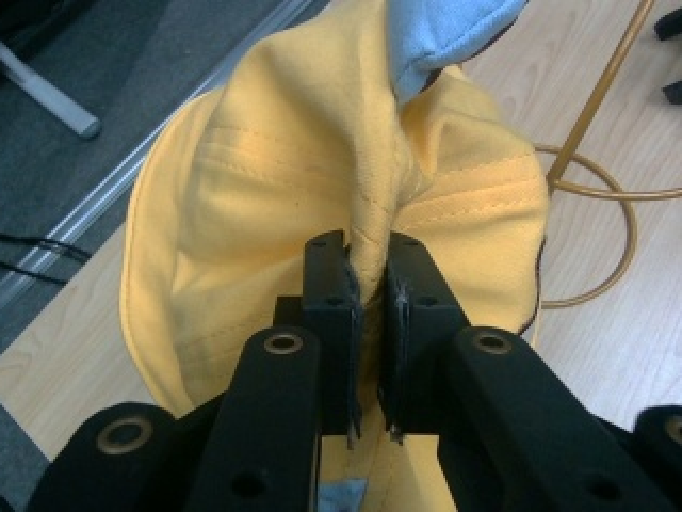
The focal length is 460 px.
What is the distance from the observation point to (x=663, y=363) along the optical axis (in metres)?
0.36

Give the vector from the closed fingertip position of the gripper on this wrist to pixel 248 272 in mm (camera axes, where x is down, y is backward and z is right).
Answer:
(-3, -28, -32)

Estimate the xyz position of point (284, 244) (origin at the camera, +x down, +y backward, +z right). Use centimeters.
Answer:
(-0.4, -14.1, -1.7)

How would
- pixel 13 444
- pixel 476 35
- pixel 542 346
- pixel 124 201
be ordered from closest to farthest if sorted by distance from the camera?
pixel 476 35 < pixel 542 346 < pixel 13 444 < pixel 124 201

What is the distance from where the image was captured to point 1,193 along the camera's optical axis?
1.28 m

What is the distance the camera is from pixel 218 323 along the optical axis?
13.5 cm

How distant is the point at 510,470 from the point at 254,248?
0.335 feet

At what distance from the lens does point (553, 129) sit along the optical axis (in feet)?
1.49

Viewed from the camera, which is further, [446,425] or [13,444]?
[13,444]

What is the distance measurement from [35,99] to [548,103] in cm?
155.0

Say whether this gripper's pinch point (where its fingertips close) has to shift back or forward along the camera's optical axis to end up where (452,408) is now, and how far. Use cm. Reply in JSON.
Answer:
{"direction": "back", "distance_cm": 3.9}

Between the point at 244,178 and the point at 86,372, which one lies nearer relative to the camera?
the point at 244,178

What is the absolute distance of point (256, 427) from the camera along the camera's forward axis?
5.6 cm

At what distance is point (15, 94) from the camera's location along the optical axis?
143.5cm

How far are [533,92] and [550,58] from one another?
50 mm

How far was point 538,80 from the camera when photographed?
480mm

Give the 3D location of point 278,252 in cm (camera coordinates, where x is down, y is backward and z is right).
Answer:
(-0.1, -14.2, -1.9)

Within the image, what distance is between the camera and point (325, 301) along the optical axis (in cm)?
8.2

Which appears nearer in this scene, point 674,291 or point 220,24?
point 674,291

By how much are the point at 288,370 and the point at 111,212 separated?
4.296ft

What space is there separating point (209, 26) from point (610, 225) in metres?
1.42

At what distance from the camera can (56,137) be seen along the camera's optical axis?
134.2cm

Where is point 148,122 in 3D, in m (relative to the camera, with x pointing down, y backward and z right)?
(-0.390, -1.324, -0.566)

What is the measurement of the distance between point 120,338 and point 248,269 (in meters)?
0.34

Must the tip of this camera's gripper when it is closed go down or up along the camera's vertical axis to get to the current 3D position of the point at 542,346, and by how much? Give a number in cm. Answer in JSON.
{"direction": "down", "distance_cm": 6.5}

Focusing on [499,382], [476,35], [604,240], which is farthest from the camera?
[604,240]

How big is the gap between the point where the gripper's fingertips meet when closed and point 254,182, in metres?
0.05
